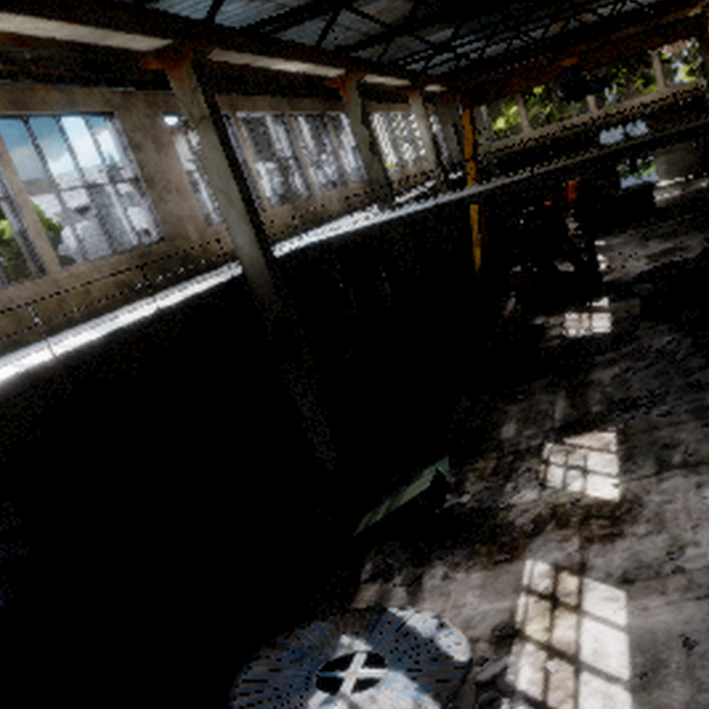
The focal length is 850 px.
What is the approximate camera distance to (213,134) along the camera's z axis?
15.2 m

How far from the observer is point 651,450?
1211 cm

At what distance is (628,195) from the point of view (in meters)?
23.5

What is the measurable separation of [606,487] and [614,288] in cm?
1411

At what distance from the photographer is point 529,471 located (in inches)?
512

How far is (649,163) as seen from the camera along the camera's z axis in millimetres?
69054

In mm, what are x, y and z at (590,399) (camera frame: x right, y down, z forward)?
(4461, 844, 15346)

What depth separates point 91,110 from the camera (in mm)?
17819

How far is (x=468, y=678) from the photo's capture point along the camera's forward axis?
270 inches

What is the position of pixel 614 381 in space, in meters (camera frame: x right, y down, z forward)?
(5.10, 0.51, 15.91)

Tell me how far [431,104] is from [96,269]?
3832cm

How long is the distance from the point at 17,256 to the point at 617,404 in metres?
33.6

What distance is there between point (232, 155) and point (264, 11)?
29.3ft

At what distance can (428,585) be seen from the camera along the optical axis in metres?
10.6

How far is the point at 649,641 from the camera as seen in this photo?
772cm

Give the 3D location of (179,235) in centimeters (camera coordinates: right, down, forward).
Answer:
(-358, -251, 1953)
